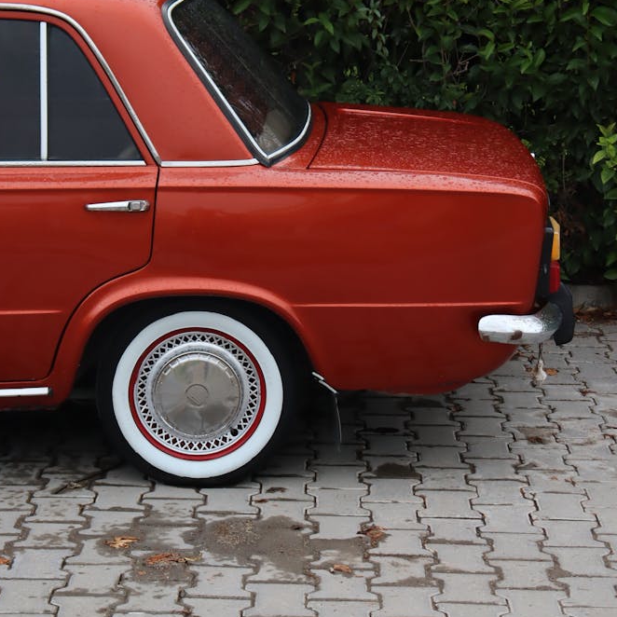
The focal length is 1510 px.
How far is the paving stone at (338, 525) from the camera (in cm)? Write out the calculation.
Endpoints: (309, 524), (368, 521)
Actual span ≈ 20.5 cm
Span in the image = √((368 - 309)² + (524 - 521)²) = 59 px
Distance from the camera = focal length × actual span / span in the image = 1510 × 20.5 / 59 = 524.7 cm
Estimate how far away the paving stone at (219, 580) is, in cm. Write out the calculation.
Endpoints: (192, 567), (250, 574)
Actual span ≈ 18.9 cm
Span in the image = √((250 - 192)² + (574 - 567)²) = 58 px
Distance from the camera = focal length × actual span / span in the image = 1510 × 18.9 / 58 = 492.1 cm
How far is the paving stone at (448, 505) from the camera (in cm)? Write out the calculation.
Endpoints: (419, 513), (480, 513)
Actual span ≈ 22.1 cm
Span in the image = 480 - 419 = 61 px
Distance from the camera = focal length × actual span / span in the image = 1510 × 22.1 / 61 = 547.1 cm
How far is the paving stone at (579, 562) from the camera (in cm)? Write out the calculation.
Endpoints: (553, 561), (609, 562)
Actual span ≈ 18.8 cm
Span in the image = √((609 - 553)² + (562 - 561)²) = 56 px
Distance from the camera = focal length × actual span / span in the image = 1510 × 18.8 / 56 = 506.9 cm
